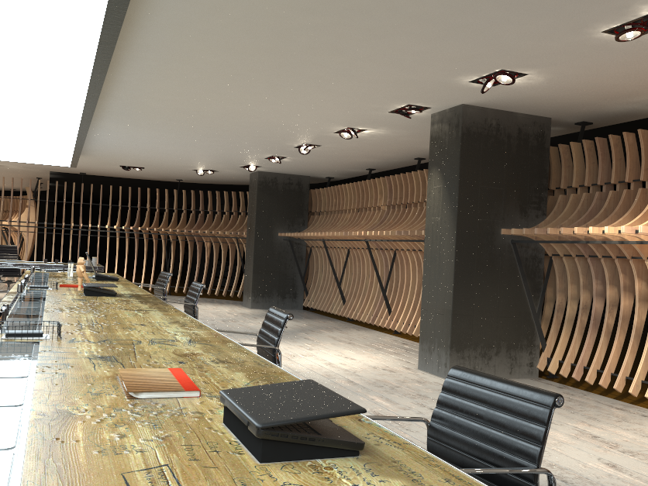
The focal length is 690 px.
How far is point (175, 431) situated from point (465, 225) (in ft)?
18.1

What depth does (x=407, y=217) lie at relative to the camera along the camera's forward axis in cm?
1054

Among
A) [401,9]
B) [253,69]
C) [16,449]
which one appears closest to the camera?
[16,449]

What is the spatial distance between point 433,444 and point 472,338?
16.0 ft

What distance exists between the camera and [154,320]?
4135 millimetres

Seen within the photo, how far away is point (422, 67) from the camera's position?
18.6 ft

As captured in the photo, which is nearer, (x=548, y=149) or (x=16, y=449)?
(x=16, y=449)

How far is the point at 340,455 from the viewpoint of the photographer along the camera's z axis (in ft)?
5.07

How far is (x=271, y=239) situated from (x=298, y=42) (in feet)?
29.5

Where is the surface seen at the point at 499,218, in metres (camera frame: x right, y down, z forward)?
(1.81, -0.25, 7.04)

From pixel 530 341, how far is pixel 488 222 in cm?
136

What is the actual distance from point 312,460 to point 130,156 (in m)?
12.0

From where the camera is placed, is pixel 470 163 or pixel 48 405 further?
pixel 470 163

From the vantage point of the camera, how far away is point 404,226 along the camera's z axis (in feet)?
33.3

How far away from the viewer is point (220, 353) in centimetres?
300

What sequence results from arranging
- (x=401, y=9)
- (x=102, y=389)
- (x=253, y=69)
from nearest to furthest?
1. (x=102, y=389)
2. (x=401, y=9)
3. (x=253, y=69)

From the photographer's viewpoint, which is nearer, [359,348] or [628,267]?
[628,267]

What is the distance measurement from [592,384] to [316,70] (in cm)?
395

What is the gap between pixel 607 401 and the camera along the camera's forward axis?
20.0 ft

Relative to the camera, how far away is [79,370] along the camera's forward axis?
2435 mm

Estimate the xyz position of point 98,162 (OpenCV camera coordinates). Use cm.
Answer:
(-455, -162, 1403)

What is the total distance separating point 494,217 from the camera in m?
7.02

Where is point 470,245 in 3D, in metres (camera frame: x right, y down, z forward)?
(1.49, 0.02, 6.92)
